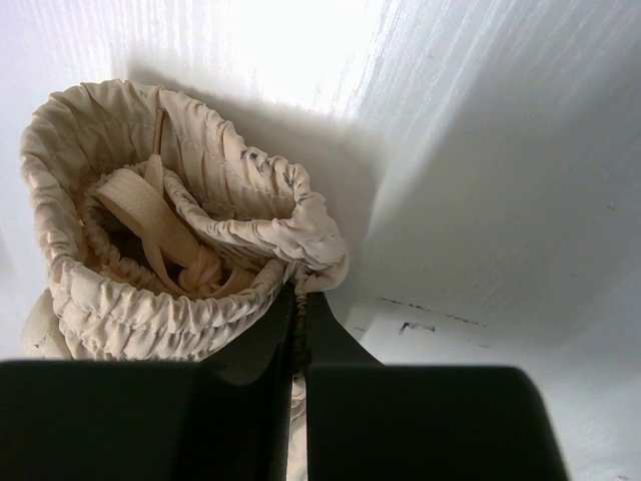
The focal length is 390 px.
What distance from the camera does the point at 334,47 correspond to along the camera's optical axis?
0.093 metres

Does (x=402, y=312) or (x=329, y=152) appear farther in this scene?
(x=402, y=312)

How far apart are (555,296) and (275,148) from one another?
0.091 meters

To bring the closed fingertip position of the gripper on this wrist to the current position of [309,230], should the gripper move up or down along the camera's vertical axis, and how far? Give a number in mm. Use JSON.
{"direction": "up", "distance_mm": 20}

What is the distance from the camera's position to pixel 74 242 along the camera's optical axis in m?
0.100

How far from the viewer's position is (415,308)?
0.135 m

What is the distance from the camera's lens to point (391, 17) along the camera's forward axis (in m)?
0.084

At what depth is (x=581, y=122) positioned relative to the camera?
0.268 ft

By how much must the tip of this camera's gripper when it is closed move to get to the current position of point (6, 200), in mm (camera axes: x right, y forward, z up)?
(-163, 60, 41)

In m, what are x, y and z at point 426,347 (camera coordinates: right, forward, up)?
(0.039, 0.145, -0.037)

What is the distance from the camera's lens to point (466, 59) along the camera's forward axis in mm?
83

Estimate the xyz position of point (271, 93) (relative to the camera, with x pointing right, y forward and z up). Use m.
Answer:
(-0.013, 0.107, 0.042)

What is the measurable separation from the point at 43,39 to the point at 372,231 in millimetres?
126

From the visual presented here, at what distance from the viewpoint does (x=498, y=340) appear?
5.06 inches

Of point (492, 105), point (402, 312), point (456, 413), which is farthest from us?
point (402, 312)

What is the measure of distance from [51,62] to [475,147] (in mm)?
142

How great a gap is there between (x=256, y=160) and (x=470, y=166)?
5.5 cm

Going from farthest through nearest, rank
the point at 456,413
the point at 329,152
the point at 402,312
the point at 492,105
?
the point at 402,312 > the point at 329,152 > the point at 492,105 > the point at 456,413

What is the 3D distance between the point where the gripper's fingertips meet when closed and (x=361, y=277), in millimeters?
25

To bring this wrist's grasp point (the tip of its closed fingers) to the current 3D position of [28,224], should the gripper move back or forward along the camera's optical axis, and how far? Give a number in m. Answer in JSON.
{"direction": "forward", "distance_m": 0.067}

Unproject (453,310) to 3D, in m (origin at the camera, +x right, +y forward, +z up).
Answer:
(0.043, 0.128, -0.021)

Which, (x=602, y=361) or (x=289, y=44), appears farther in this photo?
(x=602, y=361)

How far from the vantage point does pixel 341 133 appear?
10.6cm

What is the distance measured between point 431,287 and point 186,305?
0.075 meters

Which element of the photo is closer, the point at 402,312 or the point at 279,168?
the point at 279,168

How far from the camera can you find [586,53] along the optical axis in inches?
2.94
